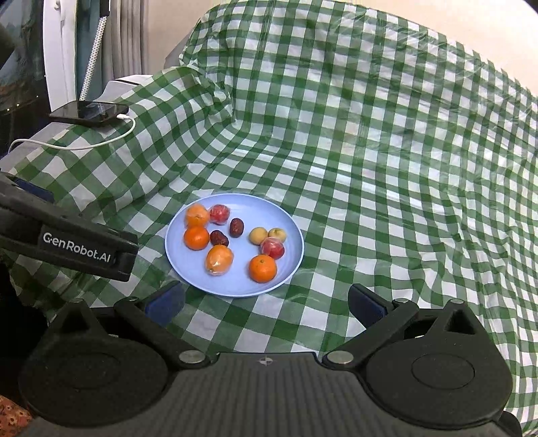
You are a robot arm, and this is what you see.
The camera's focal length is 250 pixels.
[request] Which border of the image, right or left, is nearer to the green checked cloth at <395, 145>? Answer in JSON.
[reply] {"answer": "right"}
[request] Suppose the phone at <84, 113> is pushed on its right side, camera view. Does it slide toward the red fruit at <271, 246>? Answer in JSON.
[reply] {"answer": "no"}
[request] Suppose the photo fades out column by column, beginning on the right. Is the green checked cloth at <395, 145> gone before the middle of the picture? Answer in JSON.
[reply] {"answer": "yes"}
[request] If the image is cropped to the columns between its right edge and the phone at <84, 113>'s center, is the red fruit at <271, 246>'s center inside the crop? Answer in JSON.
[reply] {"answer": "yes"}
